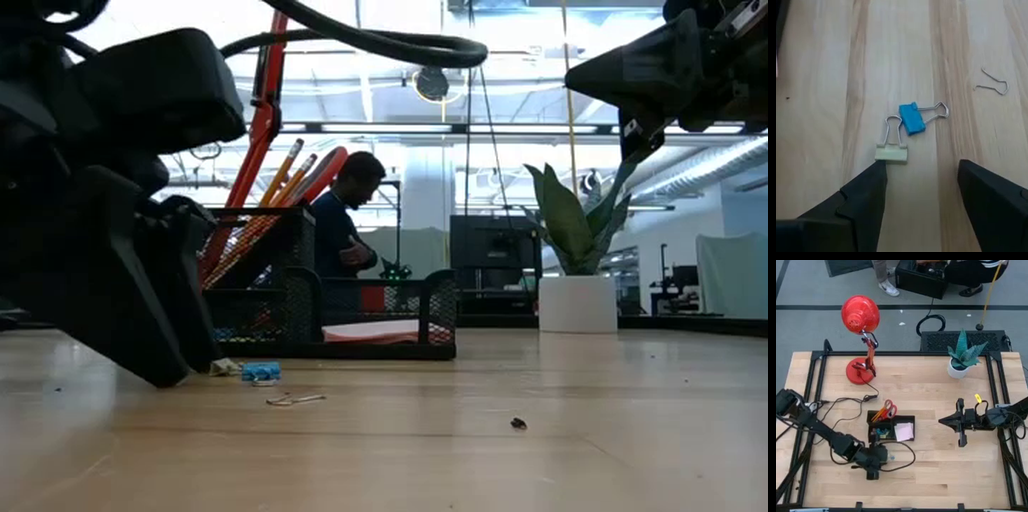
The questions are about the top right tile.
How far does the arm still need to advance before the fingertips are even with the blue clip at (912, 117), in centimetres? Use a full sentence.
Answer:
To be level with the blue clip at (912, 117), the gripper must still advance 1.4 cm.
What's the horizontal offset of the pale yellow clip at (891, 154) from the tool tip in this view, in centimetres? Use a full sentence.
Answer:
Centering the tool tip on the pale yellow clip at (891, 154) calls for a sideways translation of 1.4 cm to the left.
